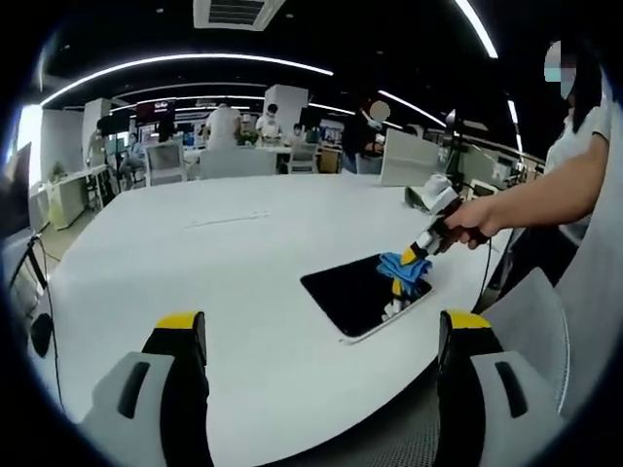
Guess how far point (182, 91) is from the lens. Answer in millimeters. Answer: Around 3308 mm.
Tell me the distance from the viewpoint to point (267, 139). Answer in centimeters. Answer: That's 336.5 cm.
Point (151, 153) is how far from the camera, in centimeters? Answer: Close to 134.9 cm.
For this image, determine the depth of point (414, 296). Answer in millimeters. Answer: Close to 367 mm.
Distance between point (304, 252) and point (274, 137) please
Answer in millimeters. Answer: roughly 3484 mm
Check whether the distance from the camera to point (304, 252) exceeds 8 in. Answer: yes
